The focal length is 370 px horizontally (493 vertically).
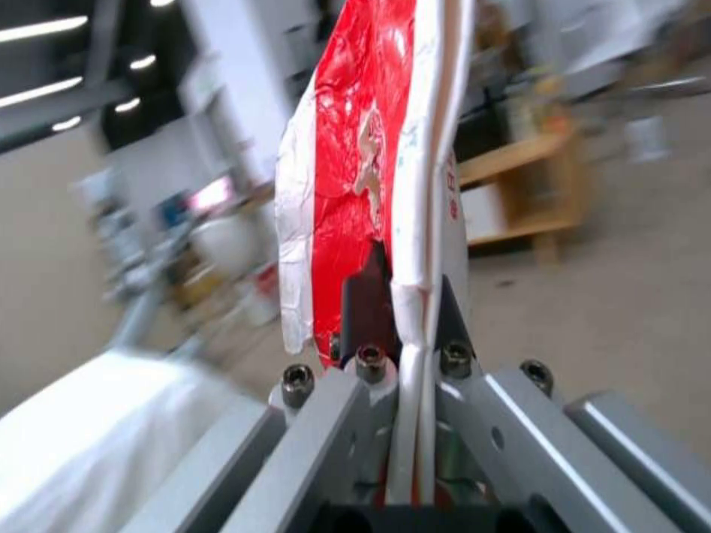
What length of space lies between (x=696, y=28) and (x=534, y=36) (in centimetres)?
140.2

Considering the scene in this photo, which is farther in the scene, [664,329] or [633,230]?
[633,230]

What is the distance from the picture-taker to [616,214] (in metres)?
1.618

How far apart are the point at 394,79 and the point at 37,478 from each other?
2.862 feet

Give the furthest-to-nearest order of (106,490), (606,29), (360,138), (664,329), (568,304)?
(606,29) > (568,304) > (664,329) > (106,490) > (360,138)

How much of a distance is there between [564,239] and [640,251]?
0.353 m

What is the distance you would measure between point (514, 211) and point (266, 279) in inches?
73.02

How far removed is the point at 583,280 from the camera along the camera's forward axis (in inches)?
53.56

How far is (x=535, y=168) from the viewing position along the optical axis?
1.710 meters

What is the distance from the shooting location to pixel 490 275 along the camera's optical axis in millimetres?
1753

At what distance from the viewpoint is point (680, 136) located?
1.889m

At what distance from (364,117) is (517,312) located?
1425mm

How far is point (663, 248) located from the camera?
1.274 m

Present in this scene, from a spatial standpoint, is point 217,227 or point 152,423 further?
point 217,227

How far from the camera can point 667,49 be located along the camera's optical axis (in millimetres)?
2870

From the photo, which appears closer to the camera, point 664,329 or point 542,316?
point 664,329

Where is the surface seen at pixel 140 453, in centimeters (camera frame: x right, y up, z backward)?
(-42.6, -27.8, -72.4)

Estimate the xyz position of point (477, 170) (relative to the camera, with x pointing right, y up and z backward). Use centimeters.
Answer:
(56.1, 33.5, -167.1)

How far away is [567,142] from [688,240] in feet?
1.535

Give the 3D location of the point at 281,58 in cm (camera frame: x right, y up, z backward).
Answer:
(-83.1, 178.9, -415.7)

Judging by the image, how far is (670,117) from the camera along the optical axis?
6.951 feet

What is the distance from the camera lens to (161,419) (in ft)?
2.487

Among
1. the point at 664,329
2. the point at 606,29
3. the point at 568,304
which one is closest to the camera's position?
the point at 664,329
